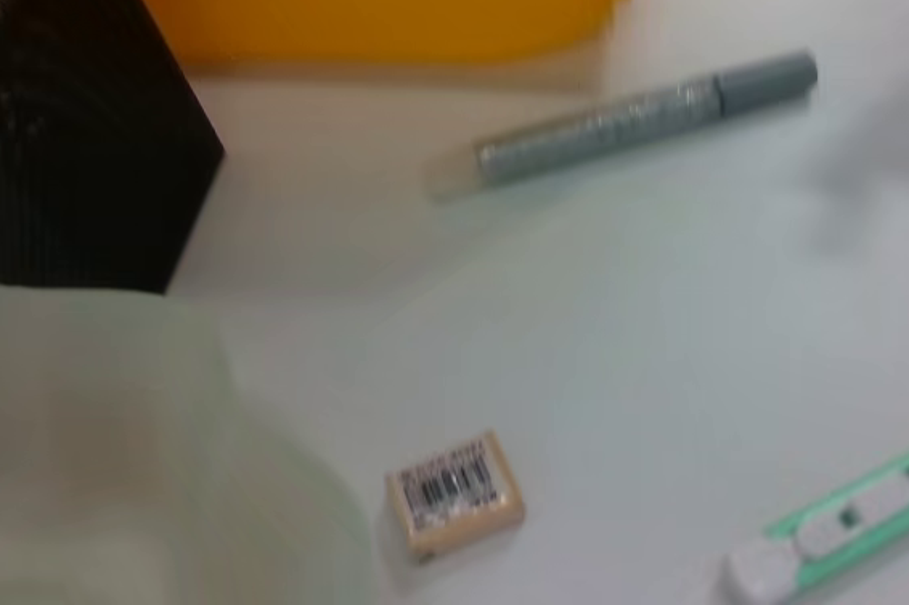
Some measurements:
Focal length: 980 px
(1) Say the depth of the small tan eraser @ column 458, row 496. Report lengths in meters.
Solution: 0.26 meters
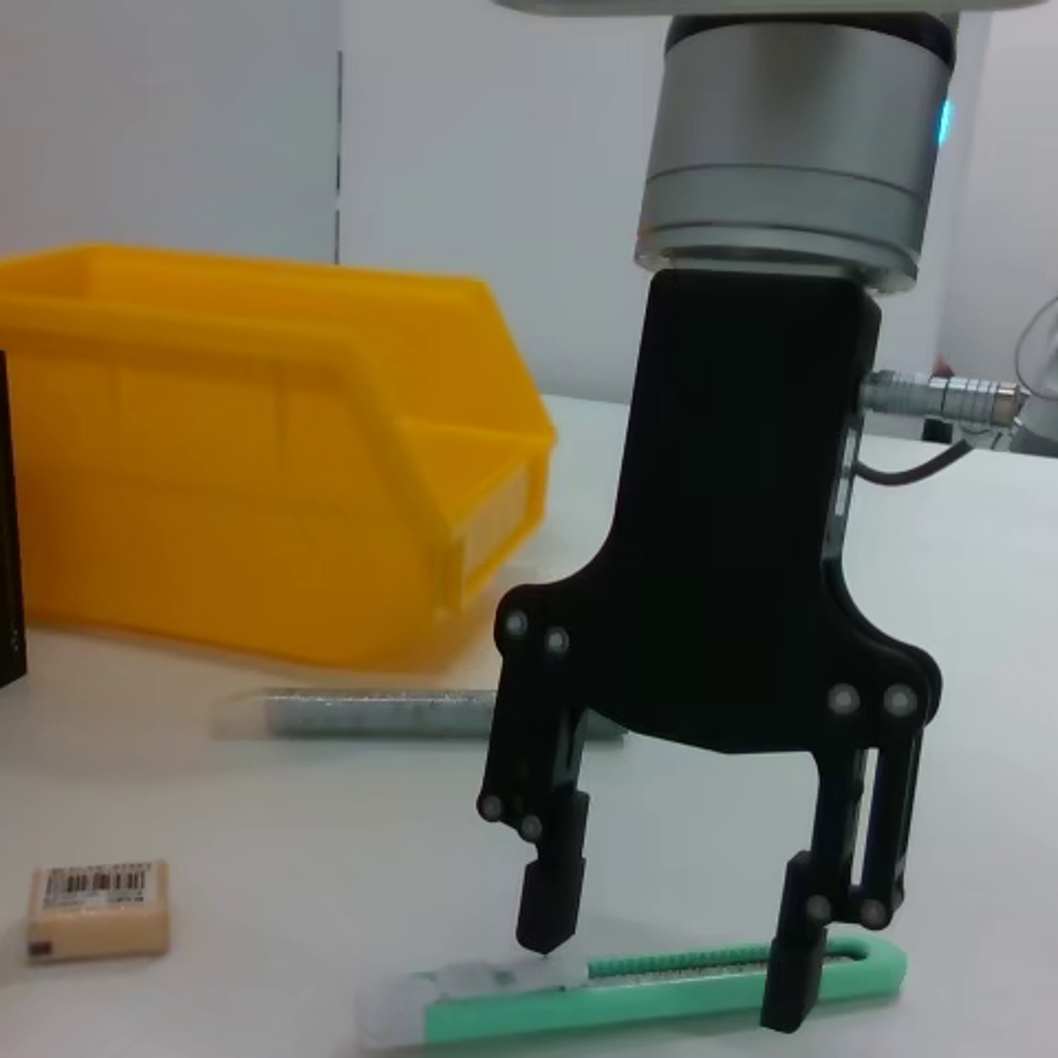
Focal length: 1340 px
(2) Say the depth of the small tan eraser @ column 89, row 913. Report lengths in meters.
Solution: 0.31 meters
